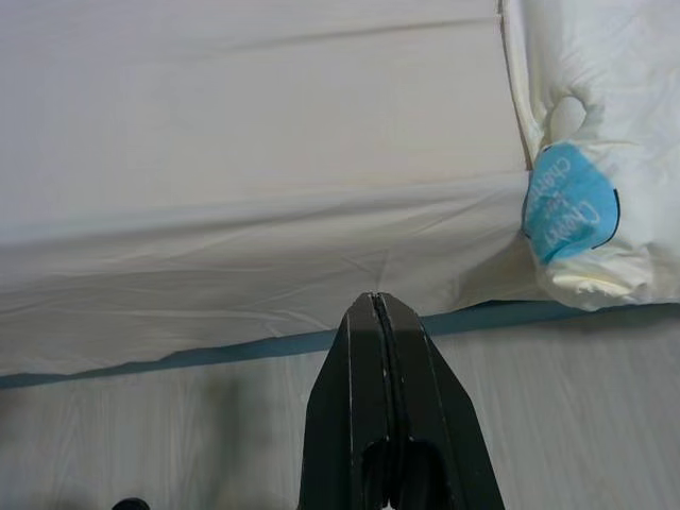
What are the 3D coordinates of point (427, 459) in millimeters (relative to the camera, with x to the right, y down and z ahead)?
(13, 32, 66)

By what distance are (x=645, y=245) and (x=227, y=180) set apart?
309mm

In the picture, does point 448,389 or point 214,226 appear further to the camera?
point 214,226

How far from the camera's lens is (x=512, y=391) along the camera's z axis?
69.6 cm

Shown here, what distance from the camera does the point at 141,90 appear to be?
378 millimetres

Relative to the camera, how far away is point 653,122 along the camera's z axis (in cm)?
33.6

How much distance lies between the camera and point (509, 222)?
36.2 centimetres

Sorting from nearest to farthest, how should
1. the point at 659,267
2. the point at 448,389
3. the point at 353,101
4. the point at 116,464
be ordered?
the point at 448,389 < the point at 659,267 < the point at 353,101 < the point at 116,464

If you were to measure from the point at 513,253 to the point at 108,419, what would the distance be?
2.086 feet

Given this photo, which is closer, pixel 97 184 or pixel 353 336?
pixel 353 336

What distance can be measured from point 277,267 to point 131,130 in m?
0.169

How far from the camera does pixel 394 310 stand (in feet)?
0.302

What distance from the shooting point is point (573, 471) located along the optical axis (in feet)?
2.166

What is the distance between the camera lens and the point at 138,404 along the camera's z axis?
26.48 inches

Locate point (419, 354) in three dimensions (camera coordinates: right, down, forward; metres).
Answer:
(0.014, 0.019, 0.080)

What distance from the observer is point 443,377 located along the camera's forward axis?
0.077m

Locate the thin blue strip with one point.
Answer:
[214,352]

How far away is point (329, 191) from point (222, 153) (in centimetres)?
9.4
